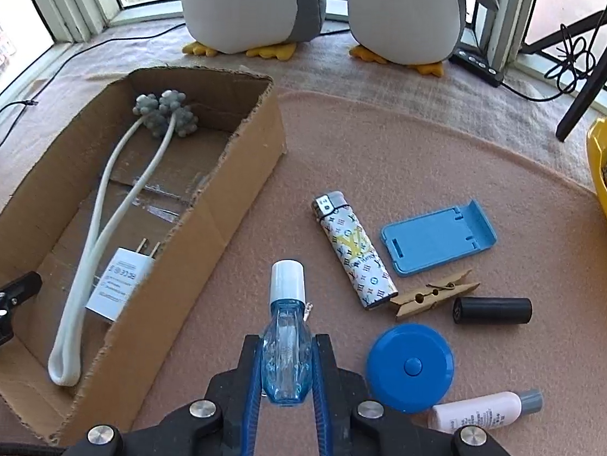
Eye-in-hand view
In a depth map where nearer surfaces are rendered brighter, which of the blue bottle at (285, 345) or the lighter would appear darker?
The lighter.
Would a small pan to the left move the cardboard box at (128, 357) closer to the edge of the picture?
No.
